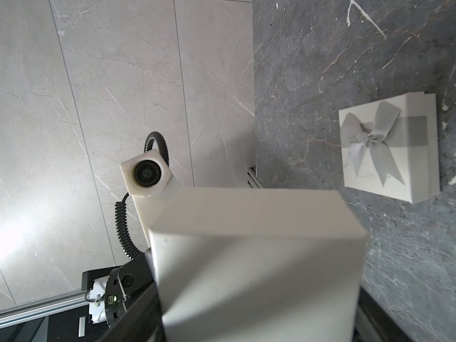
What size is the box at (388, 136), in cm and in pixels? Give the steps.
Real size: about 7.4 cm
Endpoints: (386, 99), (392, 197)
Apparent size = sqrt((392 - 386)^2 + (197 - 99)^2) = 98 px
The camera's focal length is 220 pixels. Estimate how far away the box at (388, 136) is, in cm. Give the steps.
Depth = focal length * real size / apparent size = 220 * 7.4 / 98 = 16.6 cm
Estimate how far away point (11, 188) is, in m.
0.55
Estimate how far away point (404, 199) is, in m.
0.17
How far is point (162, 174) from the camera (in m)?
0.19
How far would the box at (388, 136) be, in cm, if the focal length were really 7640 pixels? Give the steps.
Depth = focal length * real size / apparent size = 7640 * 7.4 / 98 = 576.9 cm
